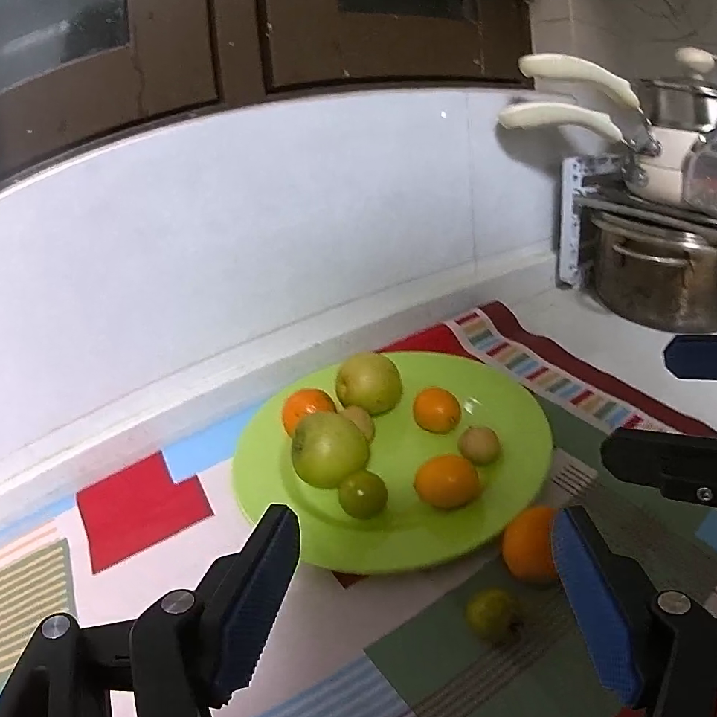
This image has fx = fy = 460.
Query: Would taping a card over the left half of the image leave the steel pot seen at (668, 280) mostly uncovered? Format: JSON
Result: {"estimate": "yes"}
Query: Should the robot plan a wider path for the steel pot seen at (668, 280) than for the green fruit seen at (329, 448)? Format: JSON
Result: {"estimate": "yes"}
